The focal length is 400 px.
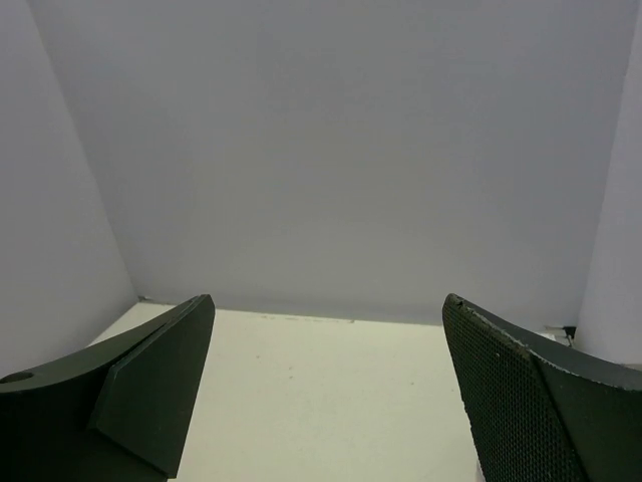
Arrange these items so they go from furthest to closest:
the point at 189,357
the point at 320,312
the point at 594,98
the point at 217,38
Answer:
the point at 320,312 > the point at 217,38 > the point at 594,98 > the point at 189,357

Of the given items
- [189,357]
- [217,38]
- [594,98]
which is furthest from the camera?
[217,38]

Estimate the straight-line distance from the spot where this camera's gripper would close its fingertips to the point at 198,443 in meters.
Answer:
0.68

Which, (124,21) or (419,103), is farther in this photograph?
(124,21)

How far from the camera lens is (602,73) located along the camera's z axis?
659mm

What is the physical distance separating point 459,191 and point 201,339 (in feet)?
2.50

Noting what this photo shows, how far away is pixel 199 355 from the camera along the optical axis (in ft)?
0.44

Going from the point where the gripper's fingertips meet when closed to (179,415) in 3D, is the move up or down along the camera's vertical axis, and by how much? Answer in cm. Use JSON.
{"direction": "down", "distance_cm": 3.1}

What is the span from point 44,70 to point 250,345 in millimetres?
808

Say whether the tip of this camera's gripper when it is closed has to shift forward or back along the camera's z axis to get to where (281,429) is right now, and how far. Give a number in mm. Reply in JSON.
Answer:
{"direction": "forward", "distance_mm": 559}

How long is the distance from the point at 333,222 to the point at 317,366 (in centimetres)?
32.5

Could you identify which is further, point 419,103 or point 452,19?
point 419,103

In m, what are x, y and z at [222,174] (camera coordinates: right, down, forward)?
(-0.257, -0.175, 0.947)

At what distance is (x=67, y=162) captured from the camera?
0.98 m

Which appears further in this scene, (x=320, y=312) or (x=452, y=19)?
(x=320, y=312)

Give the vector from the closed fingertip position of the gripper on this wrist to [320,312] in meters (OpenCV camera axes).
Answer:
(-0.021, 0.157, 0.909)

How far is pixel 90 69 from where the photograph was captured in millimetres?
912

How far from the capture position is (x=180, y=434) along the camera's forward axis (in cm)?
11.6

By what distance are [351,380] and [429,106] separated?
0.56m

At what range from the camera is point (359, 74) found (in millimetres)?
762

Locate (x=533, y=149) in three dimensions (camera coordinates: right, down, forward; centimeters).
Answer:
(38.6, -18.6, 74.1)

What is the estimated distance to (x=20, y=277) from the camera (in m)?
0.89

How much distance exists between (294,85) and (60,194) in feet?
2.13

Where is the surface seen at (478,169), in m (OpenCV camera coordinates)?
(0.299, -0.156, 0.785)

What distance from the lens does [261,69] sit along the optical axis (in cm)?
80.9

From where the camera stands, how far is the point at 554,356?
0.09 metres

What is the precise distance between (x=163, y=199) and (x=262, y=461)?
2.271 ft
